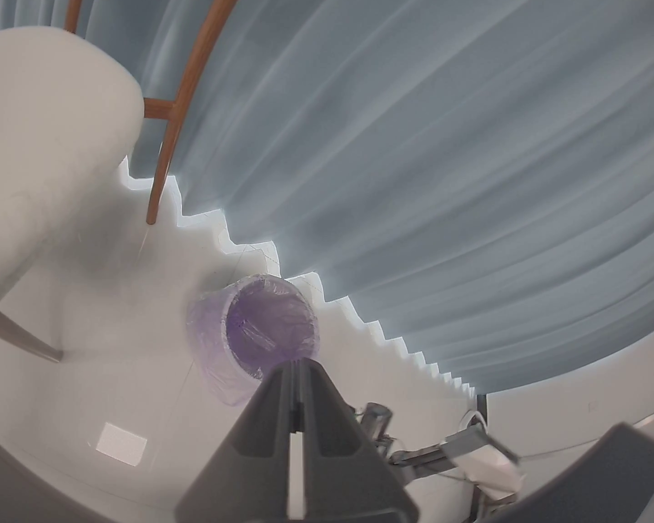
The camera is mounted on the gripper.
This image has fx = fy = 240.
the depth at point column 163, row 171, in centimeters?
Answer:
40.5 cm.
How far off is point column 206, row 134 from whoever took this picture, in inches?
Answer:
18.4 in.
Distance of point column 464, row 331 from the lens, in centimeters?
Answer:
97.0 cm.
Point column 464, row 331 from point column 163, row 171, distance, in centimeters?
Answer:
121.2 cm.
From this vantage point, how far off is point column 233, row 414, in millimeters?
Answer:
535 mm.
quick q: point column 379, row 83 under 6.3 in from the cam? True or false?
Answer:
False.
